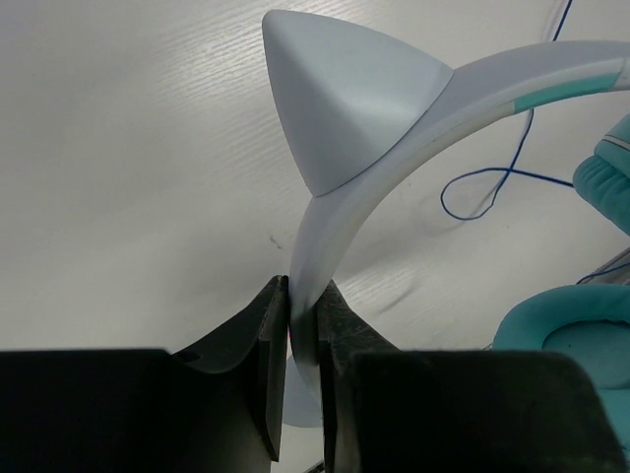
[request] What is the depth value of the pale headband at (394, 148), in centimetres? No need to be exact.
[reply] approximately 9 centimetres
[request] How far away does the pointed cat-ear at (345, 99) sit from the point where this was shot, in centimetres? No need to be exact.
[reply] approximately 9 centimetres
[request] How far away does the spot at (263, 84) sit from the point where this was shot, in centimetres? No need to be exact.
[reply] approximately 27 centimetres
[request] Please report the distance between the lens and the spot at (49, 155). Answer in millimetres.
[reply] approximately 243 millimetres
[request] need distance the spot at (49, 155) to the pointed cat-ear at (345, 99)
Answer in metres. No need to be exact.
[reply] approximately 0.23 metres
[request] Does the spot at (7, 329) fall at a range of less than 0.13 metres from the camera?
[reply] no
